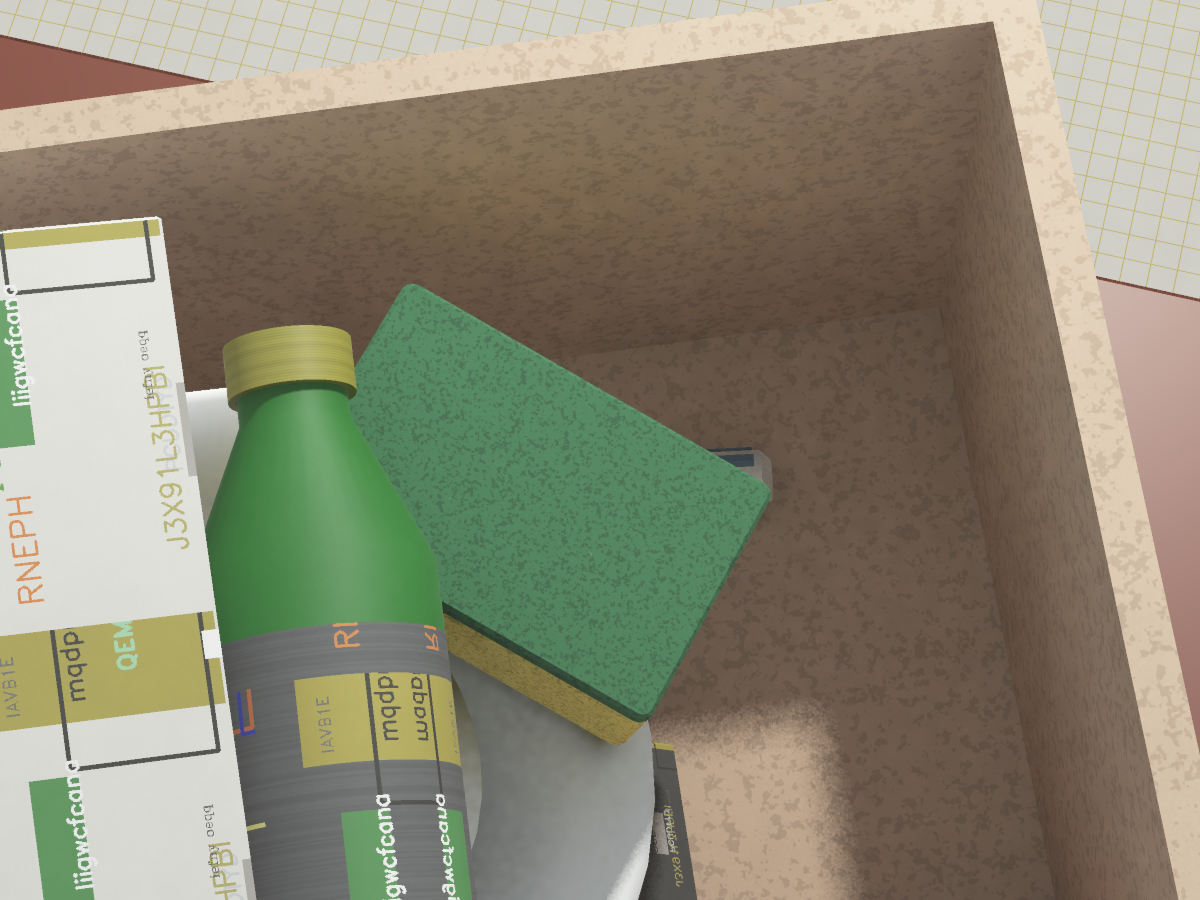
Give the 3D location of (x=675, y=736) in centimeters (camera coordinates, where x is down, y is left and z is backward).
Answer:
(7.8, -2.1, -93.0)

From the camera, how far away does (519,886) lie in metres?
0.84

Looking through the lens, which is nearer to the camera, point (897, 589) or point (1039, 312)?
point (1039, 312)

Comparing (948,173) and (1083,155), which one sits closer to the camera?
(948,173)

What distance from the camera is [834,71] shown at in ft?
2.74

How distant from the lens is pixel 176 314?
91.0cm

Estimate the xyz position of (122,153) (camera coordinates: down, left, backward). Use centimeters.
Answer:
(-7.2, 11.5, -82.2)

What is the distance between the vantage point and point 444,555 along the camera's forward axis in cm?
80.6

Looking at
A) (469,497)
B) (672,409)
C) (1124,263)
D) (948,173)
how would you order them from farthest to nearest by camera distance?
(1124,263) > (672,409) > (948,173) > (469,497)

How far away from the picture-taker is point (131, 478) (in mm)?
712

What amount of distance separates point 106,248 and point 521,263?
0.21m

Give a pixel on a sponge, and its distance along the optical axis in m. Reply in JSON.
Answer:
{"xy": [550, 513], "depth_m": 0.813}

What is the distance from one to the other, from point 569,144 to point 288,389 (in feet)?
0.38

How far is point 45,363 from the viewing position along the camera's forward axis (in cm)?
71.4

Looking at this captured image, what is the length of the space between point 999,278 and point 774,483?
0.12 meters

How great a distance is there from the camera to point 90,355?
28.21 inches

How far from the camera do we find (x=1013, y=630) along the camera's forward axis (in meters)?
0.92

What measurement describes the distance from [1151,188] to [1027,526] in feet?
3.55
